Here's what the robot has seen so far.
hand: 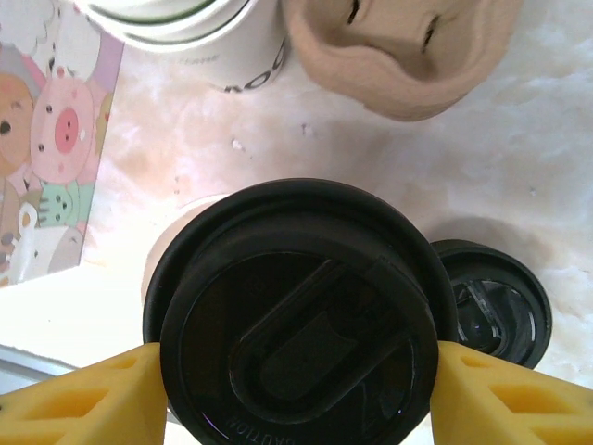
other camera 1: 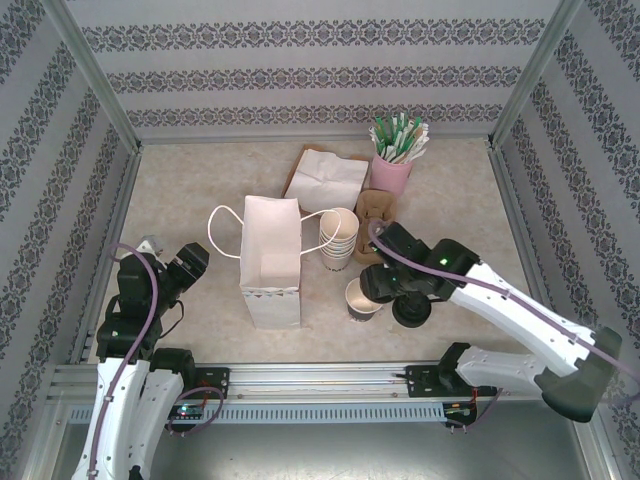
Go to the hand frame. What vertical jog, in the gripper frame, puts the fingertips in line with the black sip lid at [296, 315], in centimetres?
1.5 cm up.
